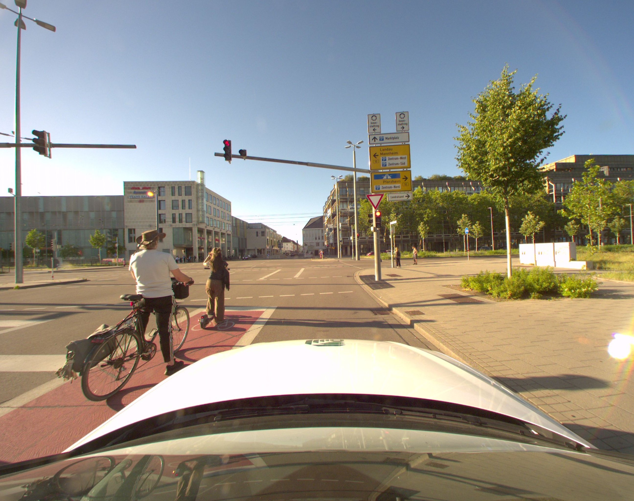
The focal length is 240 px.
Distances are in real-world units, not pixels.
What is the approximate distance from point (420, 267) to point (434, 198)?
147 ft

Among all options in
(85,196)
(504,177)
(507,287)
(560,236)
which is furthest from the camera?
(560,236)

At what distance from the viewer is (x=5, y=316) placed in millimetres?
5823

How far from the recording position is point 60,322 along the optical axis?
530 centimetres

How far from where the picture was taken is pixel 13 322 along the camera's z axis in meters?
5.29

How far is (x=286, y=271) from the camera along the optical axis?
17.3m

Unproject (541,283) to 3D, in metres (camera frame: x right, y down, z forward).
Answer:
(5.91, 0.91, 6.38)

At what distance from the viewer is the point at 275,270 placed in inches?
744

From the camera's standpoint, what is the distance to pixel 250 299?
24.4ft

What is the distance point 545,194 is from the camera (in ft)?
195

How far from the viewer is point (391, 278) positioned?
11.8 m

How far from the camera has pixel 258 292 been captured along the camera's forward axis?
863 centimetres

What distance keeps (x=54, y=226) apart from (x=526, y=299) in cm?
8910

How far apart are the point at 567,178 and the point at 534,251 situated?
82830 millimetres

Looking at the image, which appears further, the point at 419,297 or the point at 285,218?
the point at 285,218

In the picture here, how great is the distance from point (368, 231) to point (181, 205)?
166 ft

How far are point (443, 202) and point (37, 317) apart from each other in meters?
62.0

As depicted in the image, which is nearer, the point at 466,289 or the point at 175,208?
the point at 466,289

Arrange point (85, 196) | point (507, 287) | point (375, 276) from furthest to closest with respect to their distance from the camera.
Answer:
point (85, 196) > point (375, 276) > point (507, 287)

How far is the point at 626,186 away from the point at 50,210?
144100 mm

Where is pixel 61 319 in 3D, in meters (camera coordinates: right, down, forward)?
(-6.04, 1.61, 5.52)

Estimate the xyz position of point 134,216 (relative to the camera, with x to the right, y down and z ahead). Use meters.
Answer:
(-47.62, -8.07, 60.38)

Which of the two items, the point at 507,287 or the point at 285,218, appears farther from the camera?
the point at 285,218
